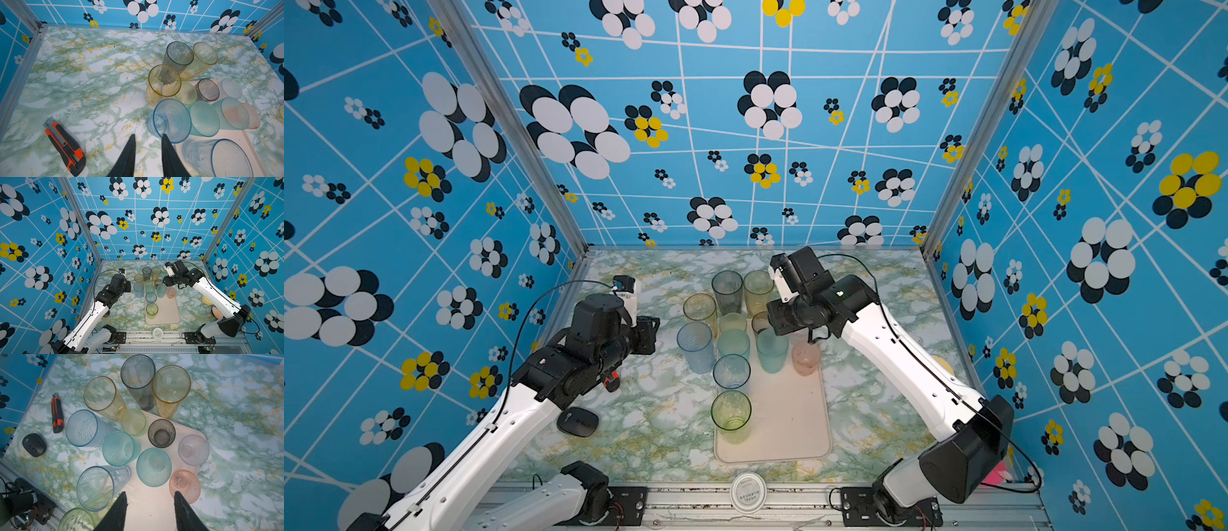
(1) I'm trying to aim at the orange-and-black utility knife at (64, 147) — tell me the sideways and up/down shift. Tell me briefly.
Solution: Just 8 inches to the left and 7 inches down.
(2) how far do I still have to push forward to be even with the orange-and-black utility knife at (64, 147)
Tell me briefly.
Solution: Approx. 4 inches.
